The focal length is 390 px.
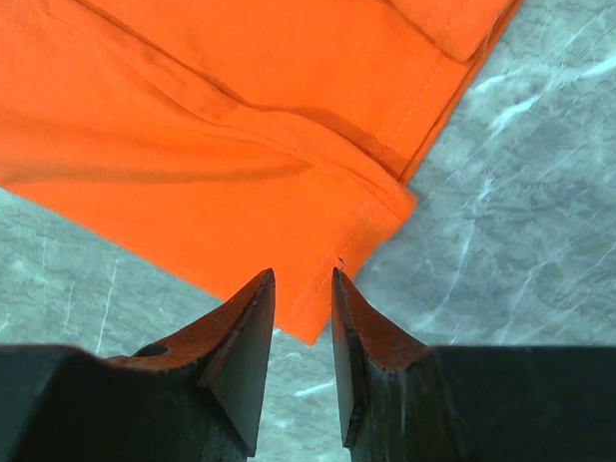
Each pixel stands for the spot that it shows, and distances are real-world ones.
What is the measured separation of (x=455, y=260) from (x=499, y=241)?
21mm

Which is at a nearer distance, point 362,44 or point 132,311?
point 362,44

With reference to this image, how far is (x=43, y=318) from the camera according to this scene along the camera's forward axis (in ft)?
0.788

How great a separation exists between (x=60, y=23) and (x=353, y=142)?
13.9 centimetres

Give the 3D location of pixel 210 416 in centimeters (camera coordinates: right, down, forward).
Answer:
(-1.6, 3.1, 6.6)

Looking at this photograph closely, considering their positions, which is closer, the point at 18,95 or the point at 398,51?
the point at 398,51

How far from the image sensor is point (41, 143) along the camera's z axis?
194mm

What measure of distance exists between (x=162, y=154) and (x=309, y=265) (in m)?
0.089

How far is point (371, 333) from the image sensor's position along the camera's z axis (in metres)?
0.087

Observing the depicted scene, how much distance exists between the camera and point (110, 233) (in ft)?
0.672

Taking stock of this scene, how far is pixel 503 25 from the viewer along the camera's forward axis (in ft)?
0.483

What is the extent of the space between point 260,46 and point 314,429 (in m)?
0.213

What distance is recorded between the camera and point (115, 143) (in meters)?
0.189

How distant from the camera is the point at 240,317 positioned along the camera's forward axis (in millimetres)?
97

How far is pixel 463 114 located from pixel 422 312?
98 millimetres

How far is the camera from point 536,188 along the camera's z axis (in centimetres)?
16.9

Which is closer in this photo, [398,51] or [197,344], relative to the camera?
[197,344]

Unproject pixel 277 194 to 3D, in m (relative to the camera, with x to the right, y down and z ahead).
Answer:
(-0.015, -0.017, 0.186)

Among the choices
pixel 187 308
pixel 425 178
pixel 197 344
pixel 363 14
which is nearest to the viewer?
pixel 197 344

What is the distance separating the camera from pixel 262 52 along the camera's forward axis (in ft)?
0.543

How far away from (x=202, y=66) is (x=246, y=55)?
0.067 ft

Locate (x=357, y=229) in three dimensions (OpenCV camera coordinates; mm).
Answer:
(23, -1, 180)

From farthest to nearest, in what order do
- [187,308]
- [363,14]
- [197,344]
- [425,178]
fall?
[187,308], [425,178], [363,14], [197,344]
